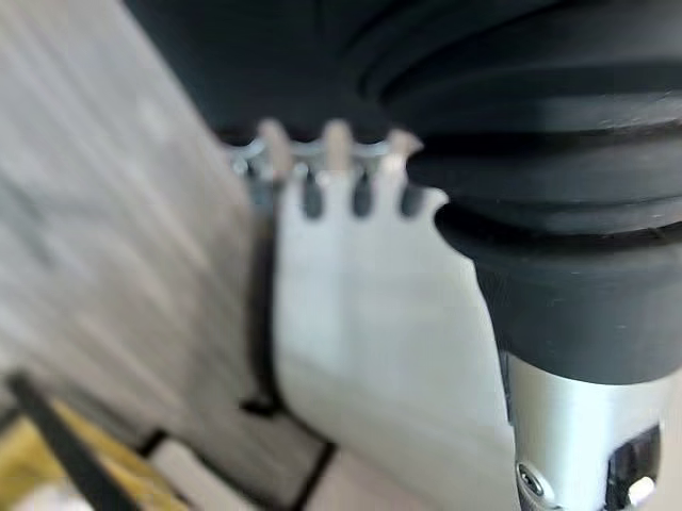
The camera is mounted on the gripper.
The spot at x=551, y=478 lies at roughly 10.5 centimetres from the camera.
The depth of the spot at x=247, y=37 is 7.0 centimetres.
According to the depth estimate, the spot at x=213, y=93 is 9.0 centimetres from the camera.
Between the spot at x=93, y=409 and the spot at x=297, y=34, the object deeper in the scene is the spot at x=93, y=409.
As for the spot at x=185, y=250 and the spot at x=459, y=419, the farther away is the spot at x=185, y=250.
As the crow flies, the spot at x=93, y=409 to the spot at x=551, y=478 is 67.3 centimetres.
